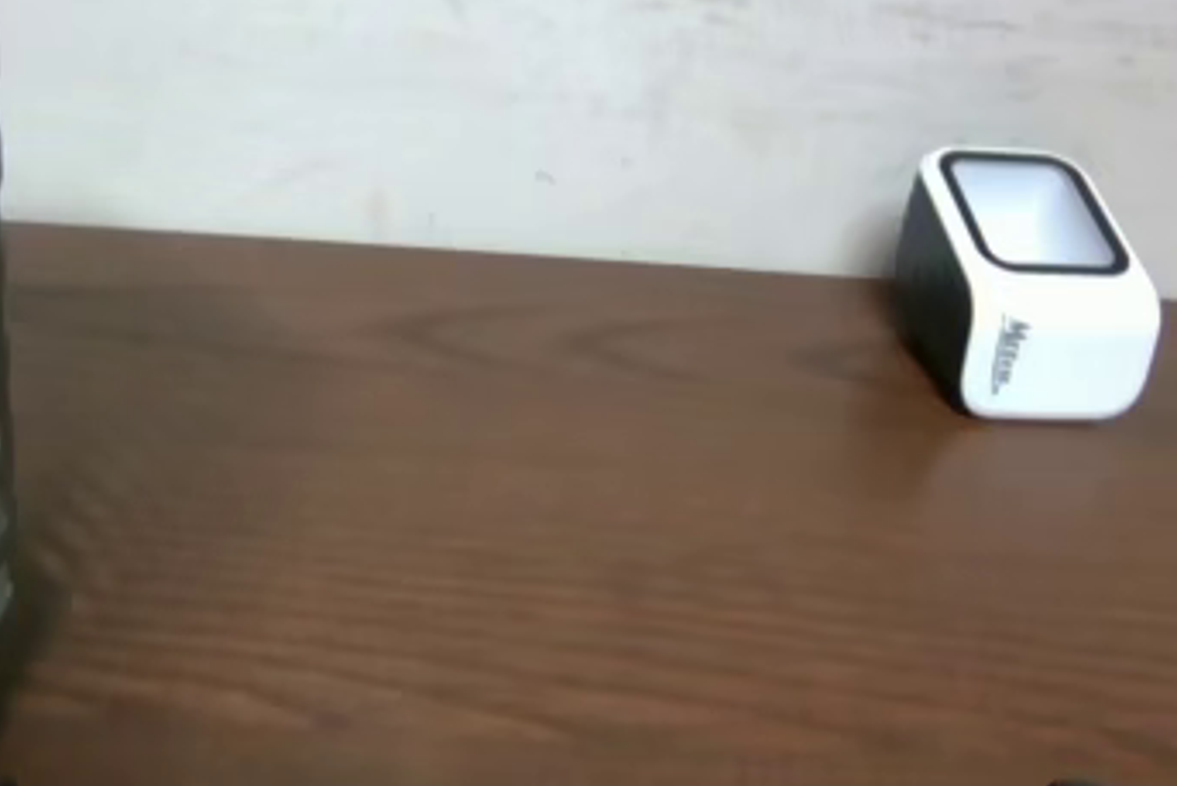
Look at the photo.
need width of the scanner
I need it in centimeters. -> 12.1 cm.
